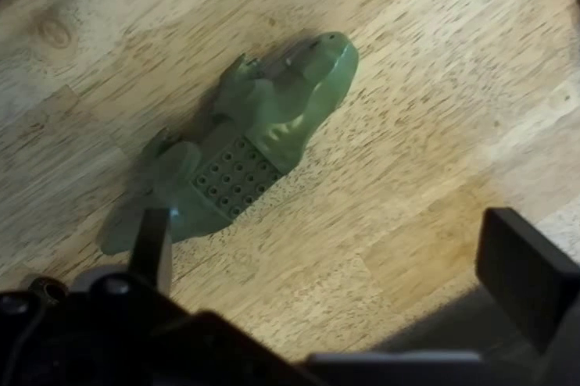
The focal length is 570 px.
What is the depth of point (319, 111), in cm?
25.3
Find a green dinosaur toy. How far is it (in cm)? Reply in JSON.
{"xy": [213, 172], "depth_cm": 25.6}
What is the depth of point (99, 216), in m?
0.309
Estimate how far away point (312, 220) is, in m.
0.339
